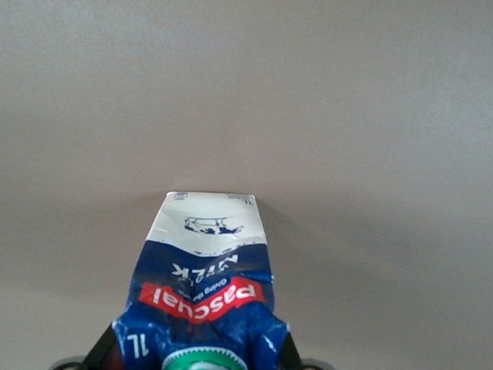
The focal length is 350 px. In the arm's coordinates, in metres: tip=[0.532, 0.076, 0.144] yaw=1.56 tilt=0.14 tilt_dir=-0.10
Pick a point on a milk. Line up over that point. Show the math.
Milk: pixel (201, 292)
Going straight down, the gripper lands at: (202, 338)
Error right in the image ≈ 0.001 m
Error up in the image ≈ 0.026 m
Image right, in the arm's axes = (cos(yaw), sin(yaw)) = (cos(1.56), sin(1.56)) = (0.011, 1.000)
Image up, in the arm's axes = (-sin(yaw), cos(yaw)) = (-1.000, 0.011)
Move = error right · image right + error up · image up = 0.001 · (0.011, 1.000) + 0.026 · (-1.000, 0.011) = (-0.026, 0.001) m
New position = tip + move = (0.532, 0.076) + (-0.026, 0.001) = (0.506, 0.077) m
Distance to move = √((-0.026)² + 0.001²) = 0.026 m
Lined up to begin with (within 0.02 m)? 0.026 ≥ 0.02, so no
